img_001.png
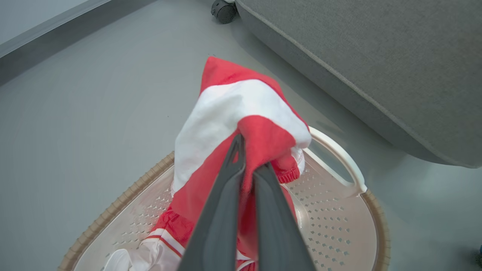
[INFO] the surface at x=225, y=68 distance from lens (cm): 11.9
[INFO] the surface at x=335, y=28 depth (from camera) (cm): 26.6
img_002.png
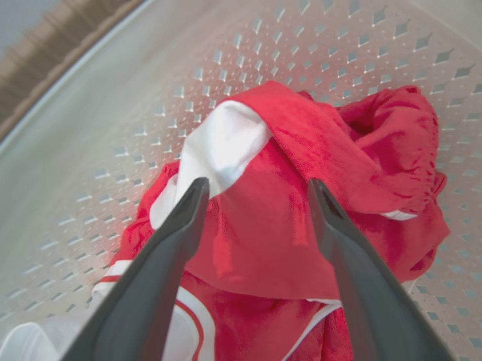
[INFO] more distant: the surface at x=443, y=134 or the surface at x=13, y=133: surface at x=13, y=133
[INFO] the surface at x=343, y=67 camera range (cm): 15.3
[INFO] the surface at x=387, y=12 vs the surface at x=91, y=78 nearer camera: surface at x=387, y=12
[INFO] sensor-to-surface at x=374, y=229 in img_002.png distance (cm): 12.4
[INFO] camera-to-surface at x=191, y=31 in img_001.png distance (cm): 47.6
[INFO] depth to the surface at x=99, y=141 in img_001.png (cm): 34.5
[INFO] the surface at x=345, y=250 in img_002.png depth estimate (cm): 7.1
